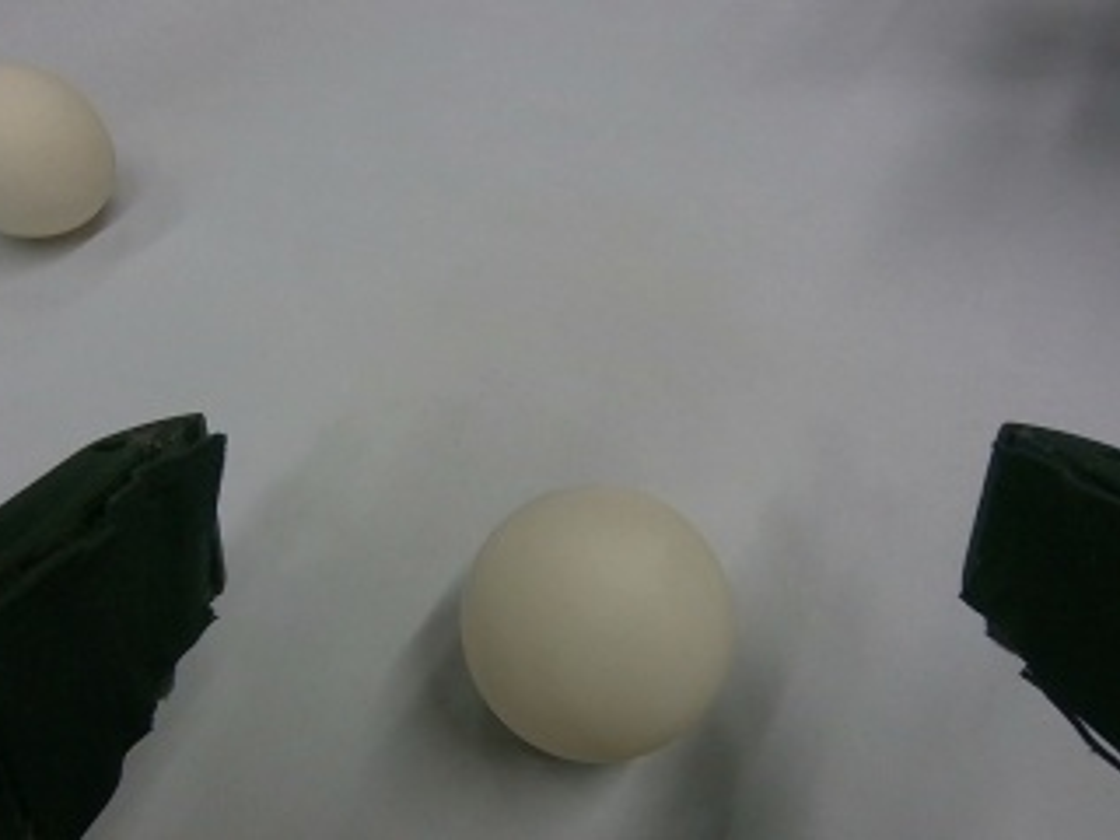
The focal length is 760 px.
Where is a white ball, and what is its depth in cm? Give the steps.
Position in the image: (596, 603)
Endpoints: (598, 488), (598, 761)
Apparent size = 761 − 488 = 273 px
Real size ≈ 3.7 cm
Distance = focal length × real size ÷ apparent size = 760 × 3.7 ÷ 273 = 10.3 cm
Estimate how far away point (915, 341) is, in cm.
17.4
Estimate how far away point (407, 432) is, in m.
0.16
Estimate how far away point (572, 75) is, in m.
0.24
